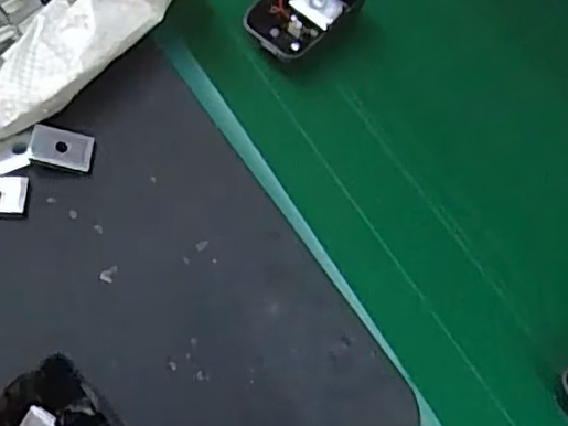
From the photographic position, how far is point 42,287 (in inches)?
11.56

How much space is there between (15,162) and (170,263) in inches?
3.56

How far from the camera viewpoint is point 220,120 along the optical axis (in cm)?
34.8

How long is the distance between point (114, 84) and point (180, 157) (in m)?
0.054

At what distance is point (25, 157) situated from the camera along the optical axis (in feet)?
1.046

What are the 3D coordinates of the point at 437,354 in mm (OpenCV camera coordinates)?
(75, 70, 337)

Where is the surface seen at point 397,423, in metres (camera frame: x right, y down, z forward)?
(0.046, 0.085, 0.276)

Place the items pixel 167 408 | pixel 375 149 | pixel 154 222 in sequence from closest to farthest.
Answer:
1. pixel 167 408
2. pixel 154 222
3. pixel 375 149

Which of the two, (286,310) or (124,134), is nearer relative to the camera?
(286,310)

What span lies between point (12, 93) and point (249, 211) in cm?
12.4

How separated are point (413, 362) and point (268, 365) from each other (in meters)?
0.094

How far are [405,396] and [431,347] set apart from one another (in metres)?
0.062

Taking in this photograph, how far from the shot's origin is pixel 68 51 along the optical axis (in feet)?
1.053

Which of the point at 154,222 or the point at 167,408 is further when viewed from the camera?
the point at 154,222

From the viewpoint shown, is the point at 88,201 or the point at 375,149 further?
the point at 375,149

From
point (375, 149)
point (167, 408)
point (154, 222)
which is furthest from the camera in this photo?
point (375, 149)

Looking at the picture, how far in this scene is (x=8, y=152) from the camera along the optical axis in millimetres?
321

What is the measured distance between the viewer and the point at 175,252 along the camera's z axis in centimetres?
30.8

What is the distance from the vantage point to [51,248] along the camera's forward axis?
0.305 m

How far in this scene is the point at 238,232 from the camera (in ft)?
1.030

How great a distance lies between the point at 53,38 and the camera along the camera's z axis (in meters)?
0.327

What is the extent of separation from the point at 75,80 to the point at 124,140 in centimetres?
3.7

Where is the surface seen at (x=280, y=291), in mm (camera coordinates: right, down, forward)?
(-2, 35, 302)
